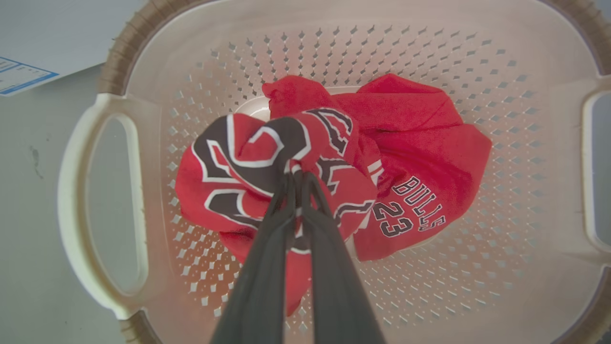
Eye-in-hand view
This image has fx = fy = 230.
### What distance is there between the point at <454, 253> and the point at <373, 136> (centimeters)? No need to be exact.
About 15cm.

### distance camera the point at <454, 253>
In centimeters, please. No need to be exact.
Maybe 24cm.

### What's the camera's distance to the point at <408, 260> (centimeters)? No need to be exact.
Its depth is about 25cm.

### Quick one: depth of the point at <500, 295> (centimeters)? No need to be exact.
That's 18cm.

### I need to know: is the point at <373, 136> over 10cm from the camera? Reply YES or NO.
YES

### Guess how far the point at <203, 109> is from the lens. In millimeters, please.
The point at <203, 109> sits about 181mm away.

